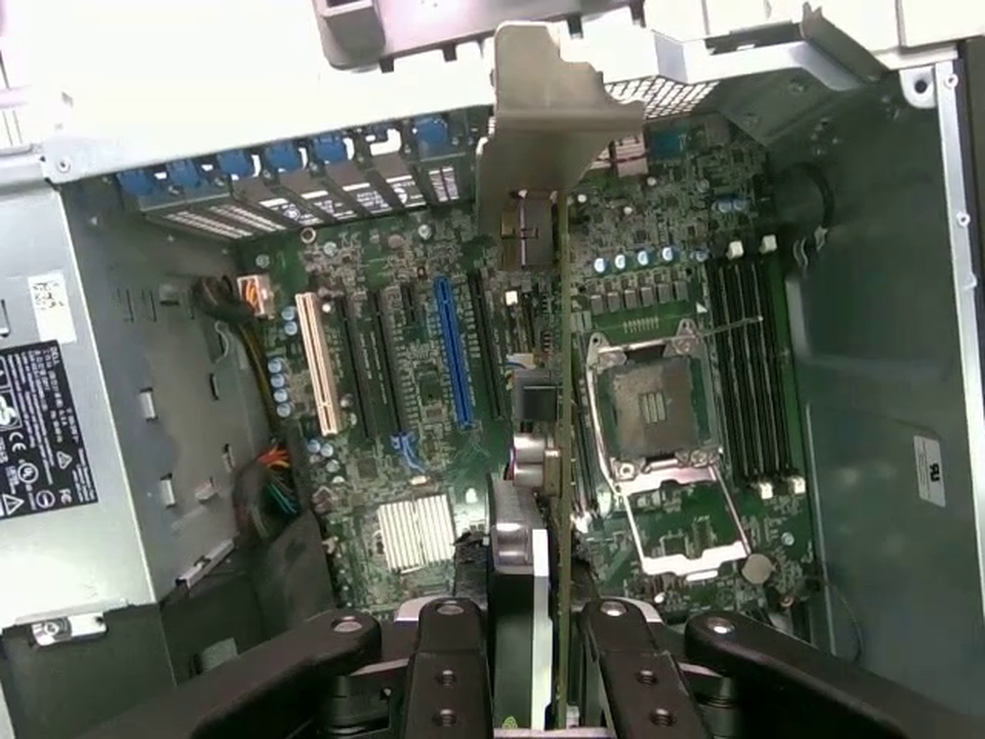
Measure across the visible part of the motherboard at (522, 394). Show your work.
Real size: about 30.7 cm
Endpoints: (299, 429), (789, 354)
Apparent size = sqrt((789 - 299)^2 + (429 - 354)^2) = 496 px
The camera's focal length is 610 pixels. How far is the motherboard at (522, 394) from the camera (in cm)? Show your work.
Distance from the camera = focal length * real size / apparent size = 610 * 30.7 / 496 = 37.8 cm
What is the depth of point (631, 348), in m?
0.37
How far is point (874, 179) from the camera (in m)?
0.27
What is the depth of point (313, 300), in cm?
35.8
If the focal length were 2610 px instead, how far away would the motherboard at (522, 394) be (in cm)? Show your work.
Distance from the camera = focal length * real size / apparent size = 2610 * 30.7 / 496 = 161.5 cm
